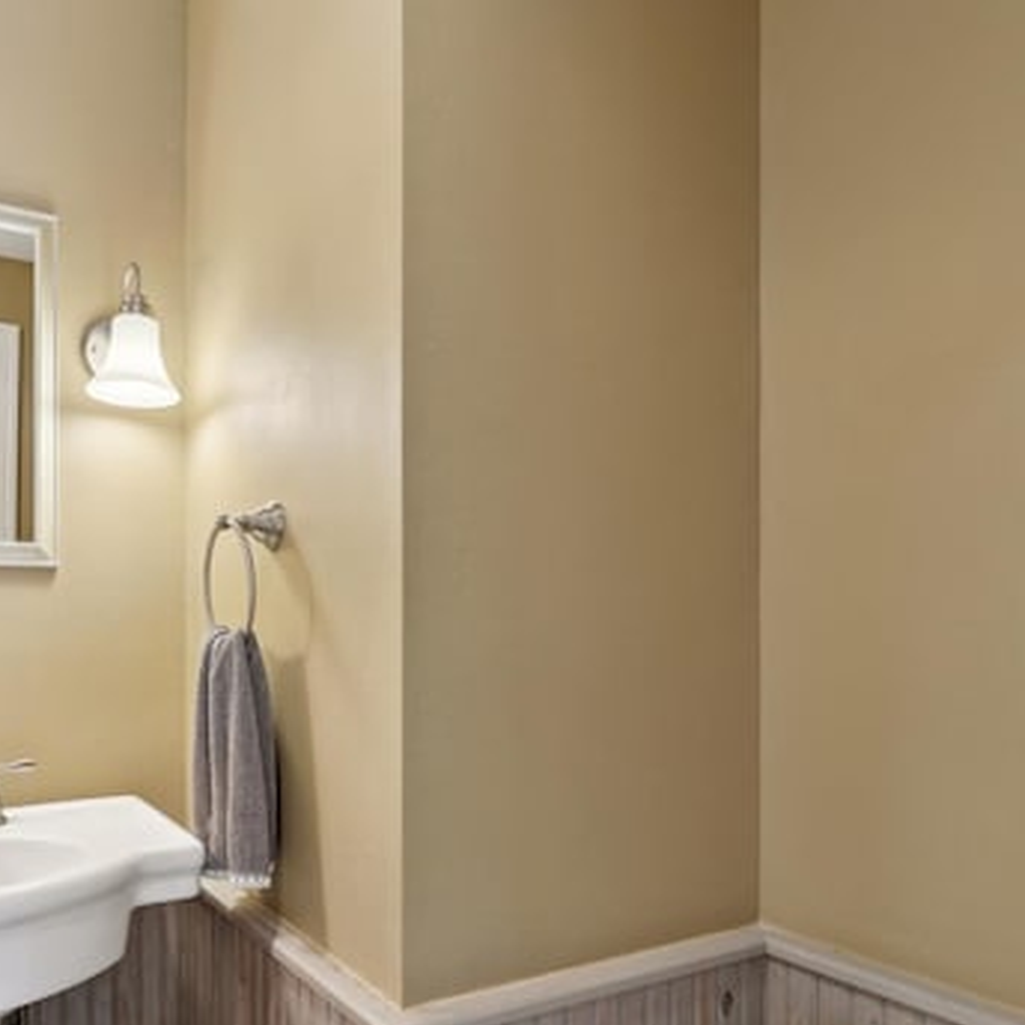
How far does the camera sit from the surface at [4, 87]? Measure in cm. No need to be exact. Approximately 156 cm.
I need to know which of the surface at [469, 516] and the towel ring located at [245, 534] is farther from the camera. The towel ring located at [245, 534] is the farther one.
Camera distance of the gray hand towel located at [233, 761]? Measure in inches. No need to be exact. About 52 in from the camera.
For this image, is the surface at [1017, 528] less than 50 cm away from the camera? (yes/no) no
